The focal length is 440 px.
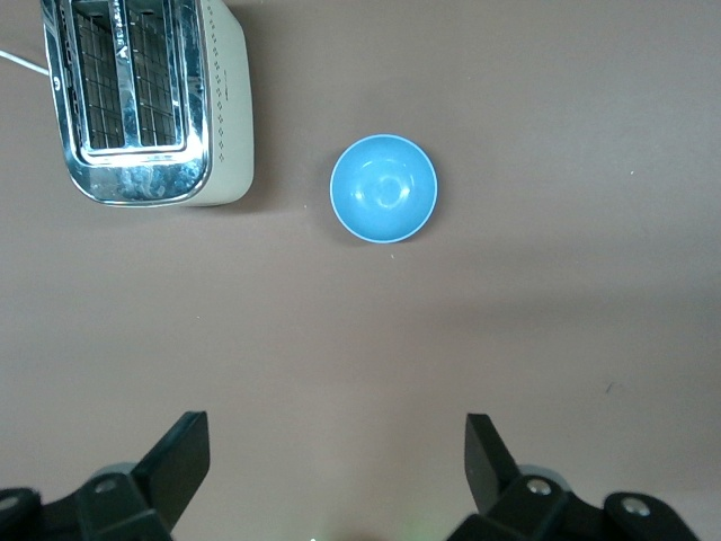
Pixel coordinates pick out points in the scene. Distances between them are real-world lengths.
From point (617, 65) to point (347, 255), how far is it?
0.434m

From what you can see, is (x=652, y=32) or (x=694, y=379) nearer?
(x=652, y=32)

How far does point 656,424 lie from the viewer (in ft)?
2.095

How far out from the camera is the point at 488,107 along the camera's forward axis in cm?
57.9

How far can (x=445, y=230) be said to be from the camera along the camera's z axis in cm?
60.7

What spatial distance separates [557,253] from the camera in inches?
23.80

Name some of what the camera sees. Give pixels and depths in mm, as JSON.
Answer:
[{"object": "blue bowl", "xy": [383, 188], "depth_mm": 582}]

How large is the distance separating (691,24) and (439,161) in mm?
356

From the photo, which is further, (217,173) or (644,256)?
(644,256)

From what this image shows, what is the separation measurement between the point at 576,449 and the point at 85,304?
76.1 cm

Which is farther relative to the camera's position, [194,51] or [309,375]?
[309,375]

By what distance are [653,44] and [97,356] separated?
0.886 meters

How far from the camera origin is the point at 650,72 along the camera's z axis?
0.564 m

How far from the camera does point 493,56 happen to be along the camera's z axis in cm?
56.8

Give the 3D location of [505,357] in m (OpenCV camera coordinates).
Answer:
(0.204, 0.119, 0.631)

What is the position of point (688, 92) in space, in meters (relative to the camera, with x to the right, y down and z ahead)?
(0.425, -0.238, 0.566)

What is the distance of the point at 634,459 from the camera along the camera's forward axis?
649mm

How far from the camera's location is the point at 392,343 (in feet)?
2.077
